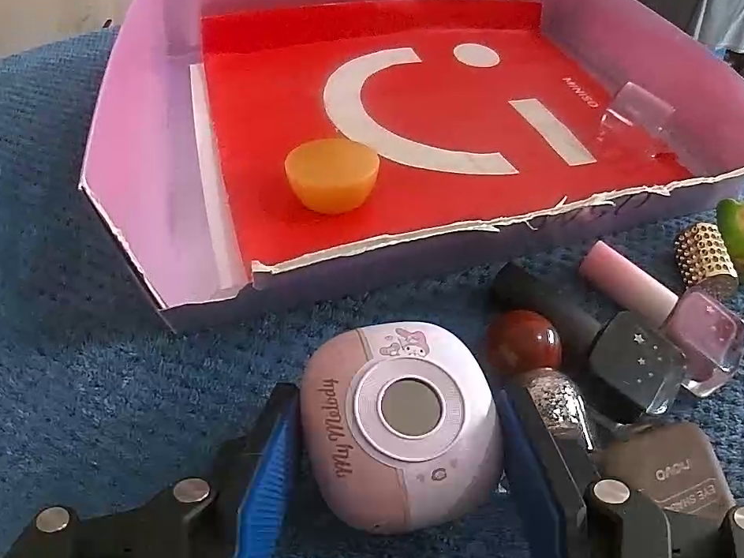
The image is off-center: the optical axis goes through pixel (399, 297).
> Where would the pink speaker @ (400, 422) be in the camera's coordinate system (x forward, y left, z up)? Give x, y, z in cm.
(10.2, -0.1, -3.2)
